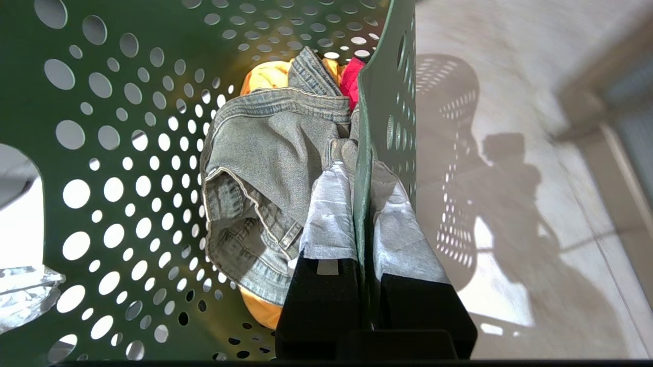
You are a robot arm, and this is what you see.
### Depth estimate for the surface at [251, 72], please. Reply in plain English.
I'd estimate 33.3 centimeters.

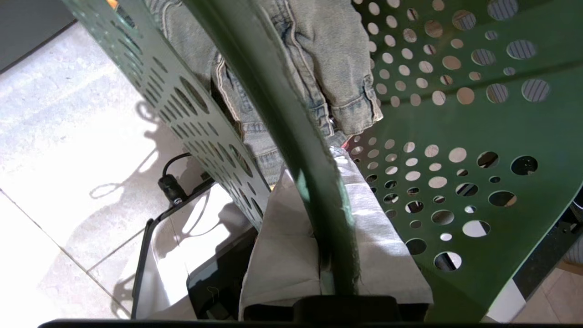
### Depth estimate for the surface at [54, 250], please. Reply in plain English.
I'd estimate 60.5 centimeters.

